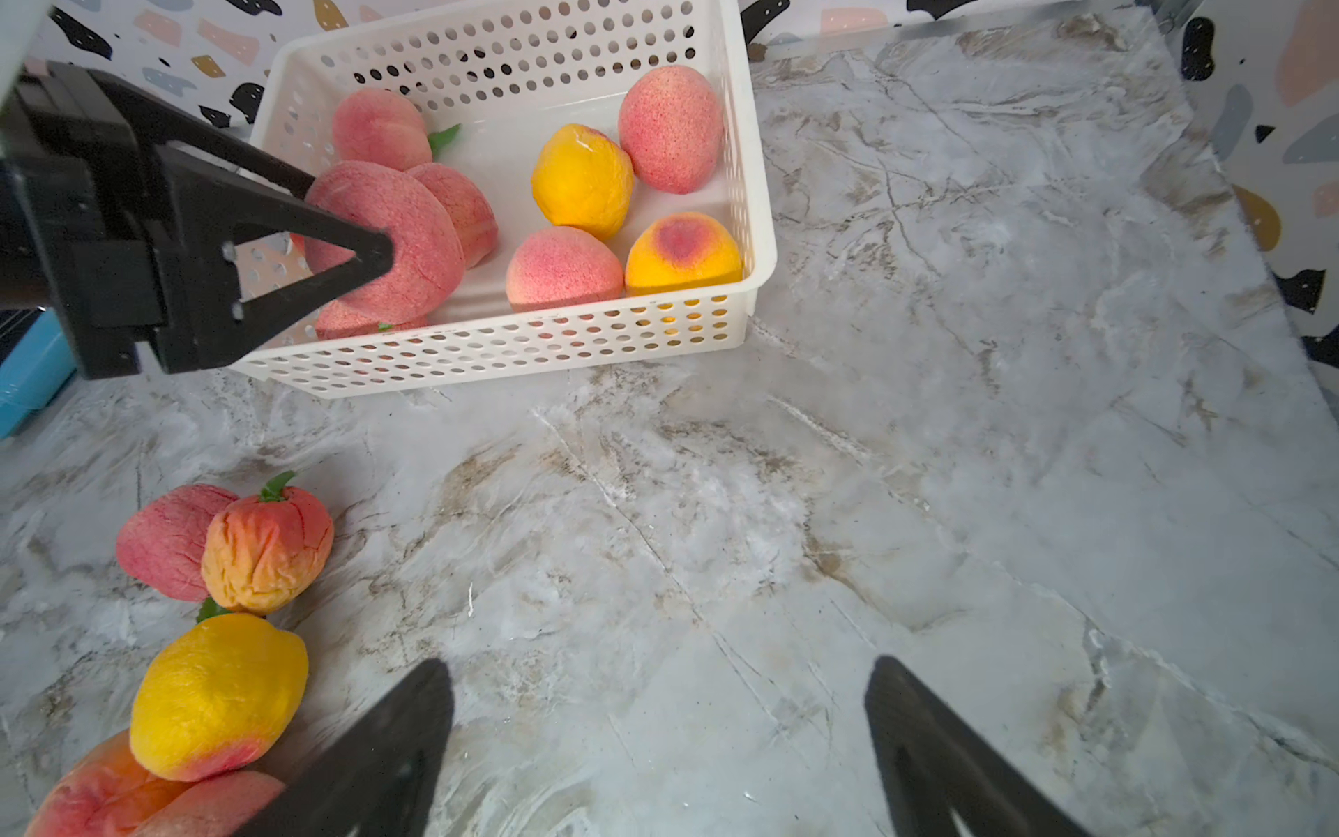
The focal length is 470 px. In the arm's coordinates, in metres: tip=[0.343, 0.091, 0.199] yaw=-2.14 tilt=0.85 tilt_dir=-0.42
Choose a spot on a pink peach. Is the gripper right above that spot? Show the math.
Pink peach: pixel (374, 196)
Where the gripper would land: (714, 638)
Offset right in the image ~ -0.148 m
Offset up in the image ~ 0.185 m
Image right, in the arm's axes = (cos(yaw), sin(yaw)) = (cos(-2.14), sin(-2.14)) = (-0.539, -0.842)
Image up, in the arm's axes = (-sin(yaw), cos(yaw)) = (0.842, -0.539)
Move = offset right * image right + offset up * image up = -0.148 * (-0.539, -0.842) + 0.185 * (0.842, -0.539) = (0.236, 0.025) m
New position = tip + move = (0.343, 0.091) + (0.236, 0.025) = (0.579, 0.116) m
Distance to move = sqrt(0.236**2 + 0.025**2) = 0.237 m
Lined up (within 0.02 m)? 0.237 >= 0.02, so no
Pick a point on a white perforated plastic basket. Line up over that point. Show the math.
White perforated plastic basket: pixel (513, 68)
Where the gripper would land: (714, 638)
Offset right in the image ~ -0.142 m
Offset up in the image ~ 0.387 m
Image right, in the arm's axes = (cos(yaw), sin(yaw)) = (cos(-2.14), sin(-2.14)) = (-0.539, -0.842)
Image up, in the arm's axes = (-sin(yaw), cos(yaw)) = (0.842, -0.539)
Move = offset right * image right + offset up * image up = -0.142 * (-0.539, -0.842) + 0.387 * (0.842, -0.539) = (0.402, -0.089) m
New position = tip + move = (0.343, 0.091) + (0.402, -0.089) = (0.745, 0.002) m
Distance to move = sqrt(0.402**2 + (-0.089)**2) = 0.412 m
Lined up to begin with (within 0.02 m)? 0.412 >= 0.02, so no
